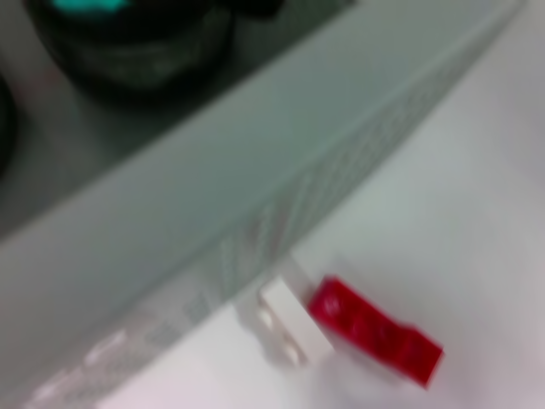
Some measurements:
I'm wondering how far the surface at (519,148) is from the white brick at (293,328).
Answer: 0.124 metres.
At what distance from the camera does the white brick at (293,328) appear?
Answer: 0.180 metres.
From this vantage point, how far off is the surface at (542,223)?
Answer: 0.212 metres.
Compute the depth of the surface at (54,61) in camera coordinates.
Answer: 0.195 metres.
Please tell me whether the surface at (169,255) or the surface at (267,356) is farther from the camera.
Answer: The surface at (267,356).
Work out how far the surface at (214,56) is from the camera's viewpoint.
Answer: 0.194 metres.
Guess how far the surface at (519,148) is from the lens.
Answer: 0.220 metres.
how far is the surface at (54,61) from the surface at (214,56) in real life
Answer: 0.060 metres.
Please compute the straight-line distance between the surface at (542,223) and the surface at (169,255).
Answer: 0.207 metres.
